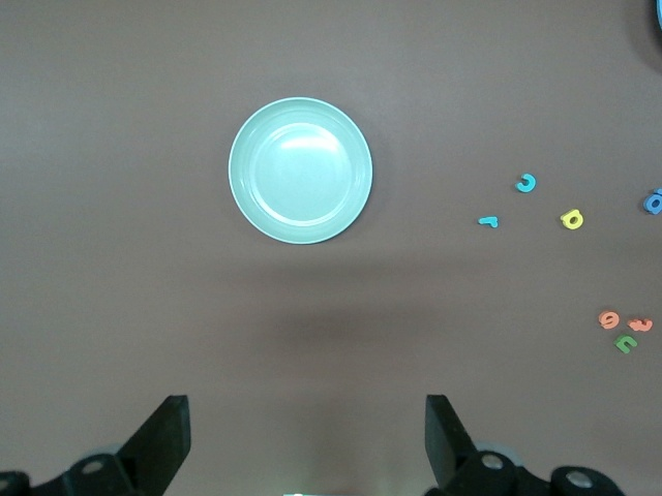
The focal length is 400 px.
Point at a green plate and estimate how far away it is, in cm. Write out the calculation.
Position in the image: (300, 171)
Edges: (249, 119), (352, 222)
Size in the image = sqrt((352 - 249)**2 + (222 - 119)**2) = 146 px
True size ~ 19.8 cm
Distance = focal length * true size / size in the image = 400 * 19.8 / 146 = 54.2 cm
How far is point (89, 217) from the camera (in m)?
0.599
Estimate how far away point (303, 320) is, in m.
0.612
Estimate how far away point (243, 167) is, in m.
0.558
